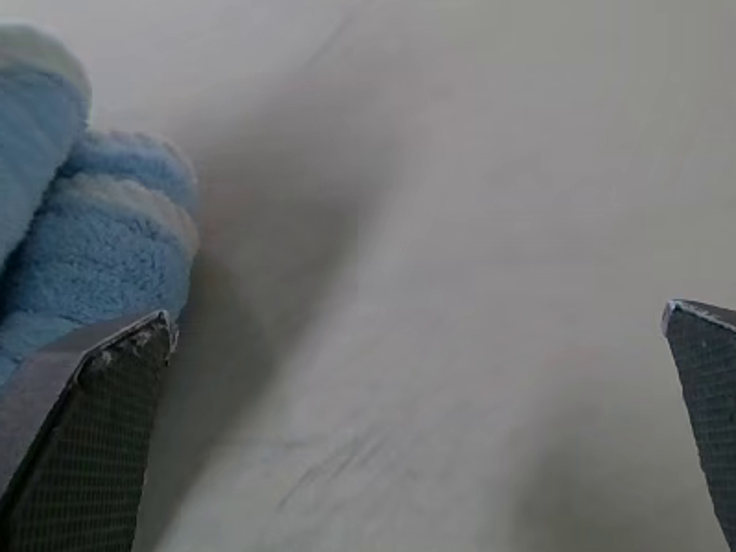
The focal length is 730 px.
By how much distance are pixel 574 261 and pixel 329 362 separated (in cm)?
5.5

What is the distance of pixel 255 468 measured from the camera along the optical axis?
0.492 ft

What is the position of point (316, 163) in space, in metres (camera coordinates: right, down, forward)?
(-0.014, -0.030, 0.196)

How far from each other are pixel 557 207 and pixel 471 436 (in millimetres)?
55

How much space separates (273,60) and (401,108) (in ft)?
0.194

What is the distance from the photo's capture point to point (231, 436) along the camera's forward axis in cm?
15.7

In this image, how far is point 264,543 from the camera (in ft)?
0.457

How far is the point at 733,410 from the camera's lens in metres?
0.087

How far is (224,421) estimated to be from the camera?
160mm

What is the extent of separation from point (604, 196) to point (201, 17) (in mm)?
177

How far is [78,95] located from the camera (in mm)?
151

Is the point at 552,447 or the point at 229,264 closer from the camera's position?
the point at 552,447

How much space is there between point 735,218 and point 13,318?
14.1 cm

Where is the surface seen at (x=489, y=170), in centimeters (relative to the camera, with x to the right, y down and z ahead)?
(2.9, -2.5, 17.2)

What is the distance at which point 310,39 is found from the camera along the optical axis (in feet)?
0.763

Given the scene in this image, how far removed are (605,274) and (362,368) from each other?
5.2 cm

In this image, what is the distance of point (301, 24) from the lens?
0.240m

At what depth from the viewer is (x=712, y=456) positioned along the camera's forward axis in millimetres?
91

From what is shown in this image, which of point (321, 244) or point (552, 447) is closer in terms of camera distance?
point (552, 447)

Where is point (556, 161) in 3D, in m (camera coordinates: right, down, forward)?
(0.043, -0.026, 0.167)
